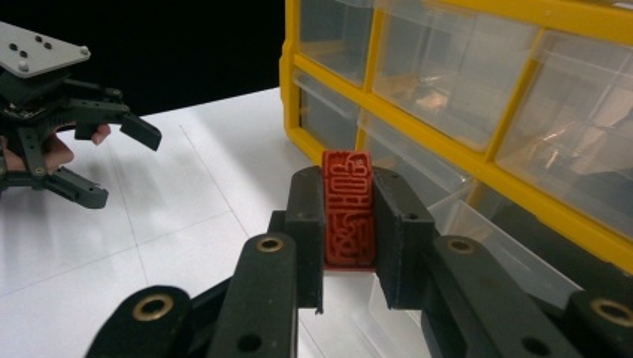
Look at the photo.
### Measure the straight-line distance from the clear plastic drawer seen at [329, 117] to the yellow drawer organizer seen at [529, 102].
About 8.4 inches apart.

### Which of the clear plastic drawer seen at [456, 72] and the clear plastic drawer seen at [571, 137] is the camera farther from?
The clear plastic drawer seen at [456, 72] is further.

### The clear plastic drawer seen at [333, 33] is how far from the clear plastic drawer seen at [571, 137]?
It comes to 8.3 inches.

